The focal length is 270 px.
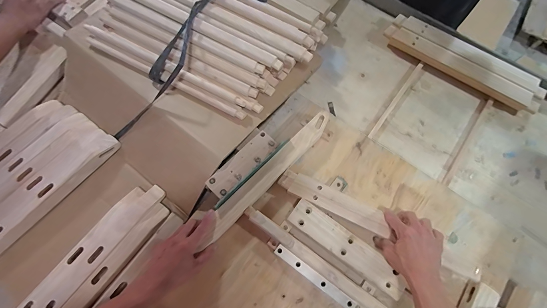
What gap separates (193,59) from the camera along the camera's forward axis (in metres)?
0.62

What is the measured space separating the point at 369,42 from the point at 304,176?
1.552ft

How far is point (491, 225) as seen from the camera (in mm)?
589

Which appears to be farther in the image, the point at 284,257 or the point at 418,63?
the point at 418,63

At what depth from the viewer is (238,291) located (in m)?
0.55

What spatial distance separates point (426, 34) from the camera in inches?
29.38

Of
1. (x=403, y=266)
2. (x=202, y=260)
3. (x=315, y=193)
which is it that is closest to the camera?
(x=403, y=266)

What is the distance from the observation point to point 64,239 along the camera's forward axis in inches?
23.46

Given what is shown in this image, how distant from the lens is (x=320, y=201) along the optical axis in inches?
22.59

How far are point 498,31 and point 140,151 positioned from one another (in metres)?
1.93

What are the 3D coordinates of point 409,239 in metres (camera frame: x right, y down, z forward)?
(0.241, 0.151, 0.478)

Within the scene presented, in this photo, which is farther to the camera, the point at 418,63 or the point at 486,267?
the point at 418,63

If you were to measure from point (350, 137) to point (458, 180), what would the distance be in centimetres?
28.3

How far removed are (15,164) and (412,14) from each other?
3.494 feet

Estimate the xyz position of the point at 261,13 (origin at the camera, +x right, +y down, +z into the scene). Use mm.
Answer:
(-28, -327, 636)

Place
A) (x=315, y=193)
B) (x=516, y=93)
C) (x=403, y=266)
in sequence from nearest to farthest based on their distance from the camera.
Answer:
(x=403, y=266), (x=315, y=193), (x=516, y=93)

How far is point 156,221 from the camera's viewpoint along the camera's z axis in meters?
0.59

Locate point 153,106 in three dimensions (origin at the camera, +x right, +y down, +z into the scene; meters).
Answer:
(-0.264, -0.105, 0.602)

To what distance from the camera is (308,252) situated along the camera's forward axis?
1.796 feet

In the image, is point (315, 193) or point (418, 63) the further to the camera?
point (418, 63)

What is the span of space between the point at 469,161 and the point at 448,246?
232mm

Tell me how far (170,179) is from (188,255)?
0.20 meters

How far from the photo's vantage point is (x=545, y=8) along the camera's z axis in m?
1.64
